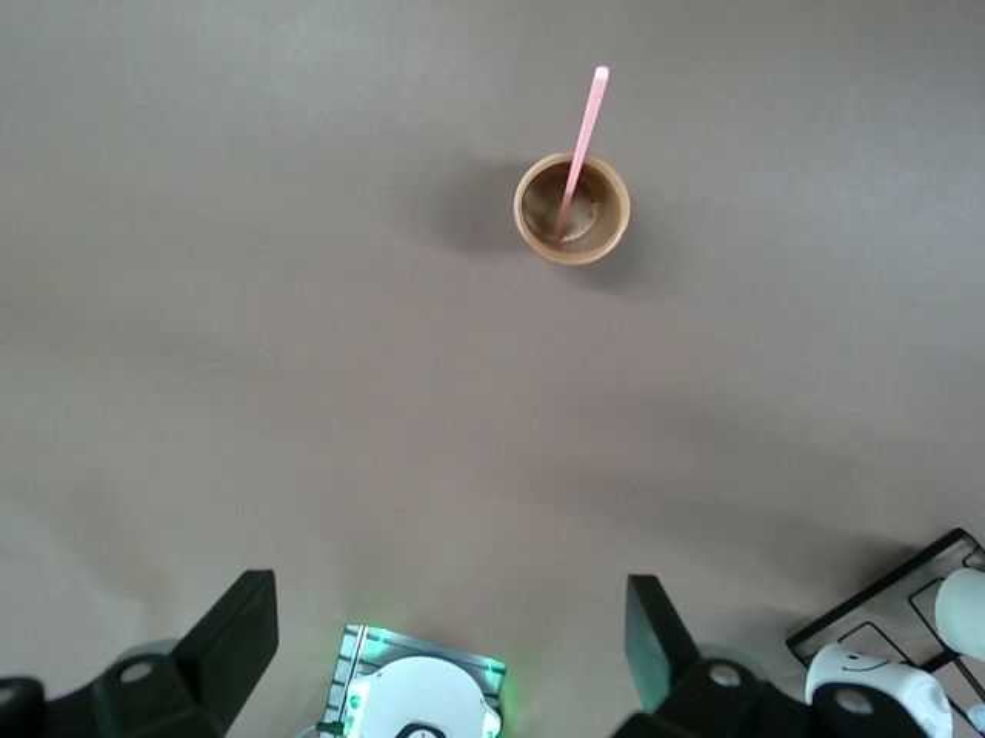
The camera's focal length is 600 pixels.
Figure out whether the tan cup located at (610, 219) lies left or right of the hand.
Right, that's it.
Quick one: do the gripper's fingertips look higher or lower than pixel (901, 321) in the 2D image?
In the 2D image, the gripper's fingertips appear lower than pixel (901, 321).
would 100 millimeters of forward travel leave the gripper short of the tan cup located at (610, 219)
yes
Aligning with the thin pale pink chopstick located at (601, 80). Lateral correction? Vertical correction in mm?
Jog 71 millimeters to the right and 202 millimeters up.
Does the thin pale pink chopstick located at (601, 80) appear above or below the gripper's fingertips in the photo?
The thin pale pink chopstick located at (601, 80) appears above the gripper's fingertips in the photo.
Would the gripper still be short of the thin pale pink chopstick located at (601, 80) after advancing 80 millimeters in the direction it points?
yes
